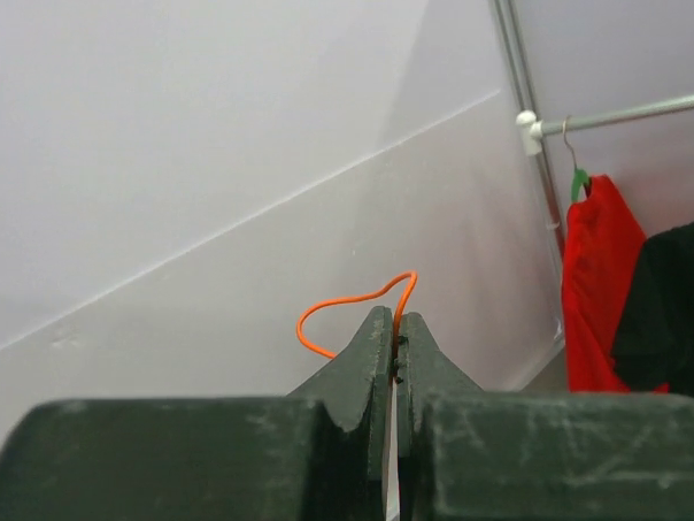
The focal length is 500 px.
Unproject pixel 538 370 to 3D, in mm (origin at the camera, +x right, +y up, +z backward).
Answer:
(421, -242, -1050)

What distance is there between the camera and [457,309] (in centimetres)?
92.3

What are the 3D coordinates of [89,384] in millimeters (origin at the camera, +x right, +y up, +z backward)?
(-310, -150, -635)

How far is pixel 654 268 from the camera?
21.80 inches

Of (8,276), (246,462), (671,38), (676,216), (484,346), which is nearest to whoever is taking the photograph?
(246,462)

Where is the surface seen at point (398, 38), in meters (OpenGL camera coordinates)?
(0.083, 0.356, -0.790)

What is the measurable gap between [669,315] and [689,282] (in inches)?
1.87

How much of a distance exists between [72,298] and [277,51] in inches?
16.11

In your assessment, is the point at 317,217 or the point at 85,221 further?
the point at 317,217

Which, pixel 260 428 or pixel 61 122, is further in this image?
pixel 61 122

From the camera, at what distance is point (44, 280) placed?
0.60 m

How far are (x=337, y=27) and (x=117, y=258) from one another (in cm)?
44.3

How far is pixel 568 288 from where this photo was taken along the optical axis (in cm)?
60.3

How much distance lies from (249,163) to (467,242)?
16.92 inches

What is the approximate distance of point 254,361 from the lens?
2.409 ft

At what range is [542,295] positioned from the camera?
1.05 m

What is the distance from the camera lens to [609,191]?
2.692ft

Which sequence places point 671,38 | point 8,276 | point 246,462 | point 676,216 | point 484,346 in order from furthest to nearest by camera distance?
point 484,346 > point 676,216 > point 671,38 > point 8,276 > point 246,462

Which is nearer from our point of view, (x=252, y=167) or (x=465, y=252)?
(x=252, y=167)

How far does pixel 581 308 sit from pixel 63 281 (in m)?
0.62

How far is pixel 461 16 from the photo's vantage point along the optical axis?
2.783 ft

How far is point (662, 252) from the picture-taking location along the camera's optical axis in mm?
544
